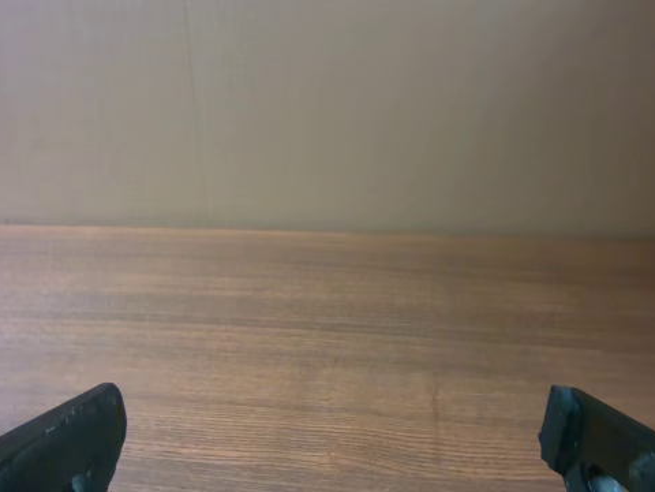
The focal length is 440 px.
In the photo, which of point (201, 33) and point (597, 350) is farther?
point (201, 33)

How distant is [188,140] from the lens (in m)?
0.613

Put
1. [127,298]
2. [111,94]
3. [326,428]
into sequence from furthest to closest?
[111,94]
[127,298]
[326,428]

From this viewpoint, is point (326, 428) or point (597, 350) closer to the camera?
point (326, 428)

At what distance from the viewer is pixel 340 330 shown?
1.398 ft

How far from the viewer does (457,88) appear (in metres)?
0.556

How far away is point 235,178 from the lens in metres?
0.630

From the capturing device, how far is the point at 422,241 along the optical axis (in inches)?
23.72

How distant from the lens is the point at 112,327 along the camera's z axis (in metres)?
0.435

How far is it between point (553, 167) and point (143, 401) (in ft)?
1.823

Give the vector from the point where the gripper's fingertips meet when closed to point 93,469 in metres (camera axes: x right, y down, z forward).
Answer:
(-0.047, 0.007, -0.011)

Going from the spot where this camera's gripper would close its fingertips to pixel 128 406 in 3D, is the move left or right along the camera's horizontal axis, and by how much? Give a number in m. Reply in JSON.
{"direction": "left", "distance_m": 0.155}

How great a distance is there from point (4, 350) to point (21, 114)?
369 mm

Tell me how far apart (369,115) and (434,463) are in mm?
428

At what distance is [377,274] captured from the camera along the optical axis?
522 millimetres

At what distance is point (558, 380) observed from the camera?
1.173 feet

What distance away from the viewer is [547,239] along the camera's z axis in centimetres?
60.2

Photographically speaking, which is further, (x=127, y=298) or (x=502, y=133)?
(x=502, y=133)

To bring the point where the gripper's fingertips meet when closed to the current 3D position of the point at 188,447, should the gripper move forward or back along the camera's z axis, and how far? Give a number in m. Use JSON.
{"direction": "forward", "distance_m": 0.213}

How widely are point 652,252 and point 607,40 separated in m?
0.275

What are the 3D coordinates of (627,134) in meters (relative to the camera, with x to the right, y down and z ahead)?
(0.390, -0.145, 0.559)

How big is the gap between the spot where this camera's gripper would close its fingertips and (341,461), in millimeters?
229

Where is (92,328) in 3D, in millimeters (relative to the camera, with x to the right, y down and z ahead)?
(-228, 80, 434)

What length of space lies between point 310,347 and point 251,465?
0.126 metres

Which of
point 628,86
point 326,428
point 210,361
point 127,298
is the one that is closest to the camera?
point 326,428

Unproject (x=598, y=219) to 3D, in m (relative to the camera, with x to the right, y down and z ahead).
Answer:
(0.383, -0.038, 0.609)

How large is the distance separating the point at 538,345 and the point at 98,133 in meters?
0.607
